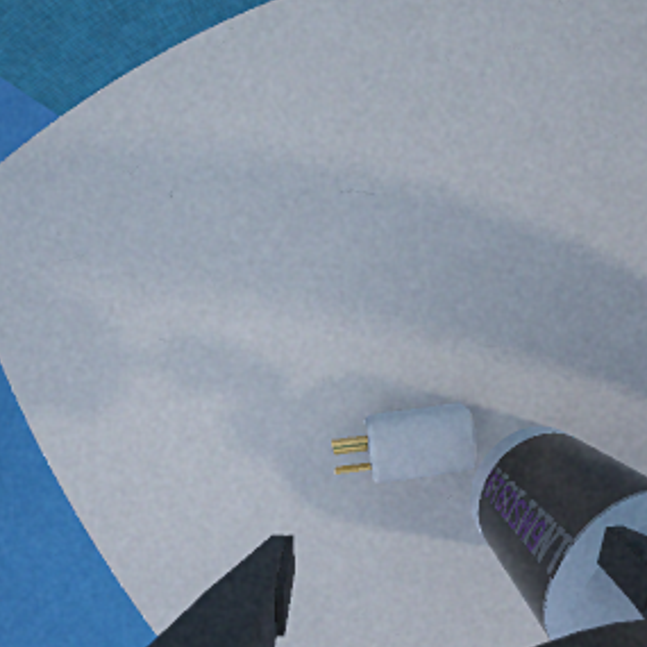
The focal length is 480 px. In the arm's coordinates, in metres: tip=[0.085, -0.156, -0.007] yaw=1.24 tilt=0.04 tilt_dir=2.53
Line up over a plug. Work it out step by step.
Plug: at (414, 443)
Spot straight below the gripper: (408, 456)
Offset right in the picture ≈ 0.002 m
Offset up in the picture ≈ 0.006 m
Picture right, in the arm's axes = (cos(yaw), sin(yaw)) = (cos(1.24), sin(1.24)) = (0.325, 0.946)
Picture up, in the arm's axes = (-sin(yaw), cos(yaw)) = (-0.946, 0.325)
Move = offset right · picture right + offset up · picture up = 0.002 · (0.325, 0.946) + 0.006 · (-0.946, 0.325) = (-0.005, 0.004) m
New position = tip + move = (0.085, -0.156) + (-0.005, 0.004) = (0.080, -0.152) m
Length of the move = √((-0.005)² + 0.004²) = 0.006 m
Lined up to begin with (within 0.02 m)? 0.006 < 0.02, so yes
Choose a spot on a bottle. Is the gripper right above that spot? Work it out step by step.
Bottle: at (566, 516)
Spot straight below the gripper: (408, 456)
Offset right in the picture ≈ 0.046 m
Offset up in the picture ≈ -0.004 m
Picture right, in the arm's axes = (cos(yaw), sin(yaw)) = (cos(1.24), sin(1.24)) = (0.325, 0.946)
Picture up, in the arm's axes = (-sin(yaw), cos(yaw)) = (-0.946, 0.325)
Move = offset right · picture right + offset up · picture up = 0.046 · (0.325, 0.946) + (-0.004) · (-0.946, 0.325) = (0.019, 0.042) m
New position = tip + move = (0.085, -0.156) + (0.019, 0.042) = (0.104, -0.114) m
Length of the move = √(0.019² + 0.042²) = 0.046 m
Lined up (within 0.02 m)? 0.046 ≥ 0.02, so no
